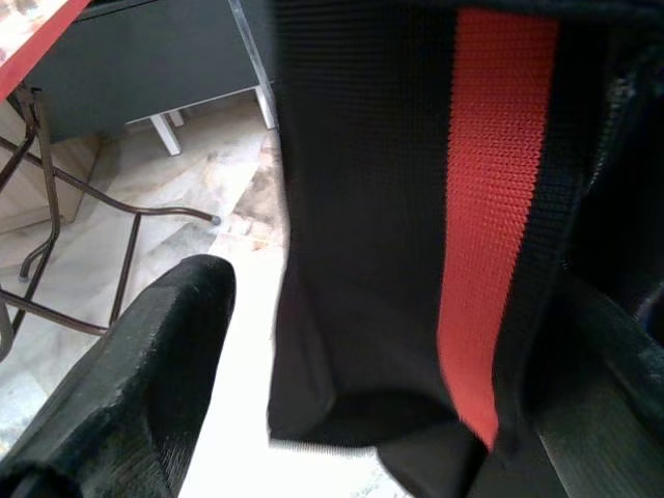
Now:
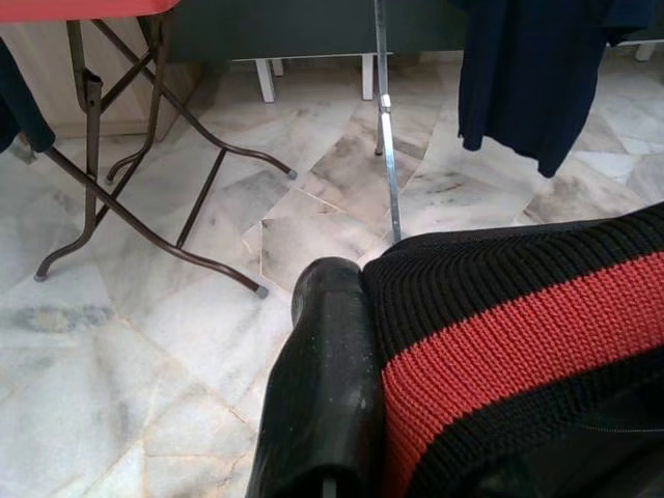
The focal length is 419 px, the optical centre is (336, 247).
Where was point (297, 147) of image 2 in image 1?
[214, 192]
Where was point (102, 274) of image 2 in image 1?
[37, 379]
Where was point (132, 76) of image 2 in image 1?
[14, 166]
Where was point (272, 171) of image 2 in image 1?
[195, 223]
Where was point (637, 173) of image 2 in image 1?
hidden
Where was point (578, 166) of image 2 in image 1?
hidden
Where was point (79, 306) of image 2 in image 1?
[18, 422]
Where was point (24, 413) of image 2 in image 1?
out of view
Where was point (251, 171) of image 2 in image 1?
[174, 228]
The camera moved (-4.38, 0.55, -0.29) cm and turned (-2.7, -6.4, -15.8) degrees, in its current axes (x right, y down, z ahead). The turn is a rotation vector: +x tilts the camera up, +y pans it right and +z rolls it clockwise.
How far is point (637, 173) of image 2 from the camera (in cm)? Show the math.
Same point in image 1: hidden, so can't triangulate
Estimated depth ≈ 118.1 cm
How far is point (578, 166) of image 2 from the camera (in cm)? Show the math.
Same point in image 1: hidden, so can't triangulate
Estimated depth ≈ 122.0 cm
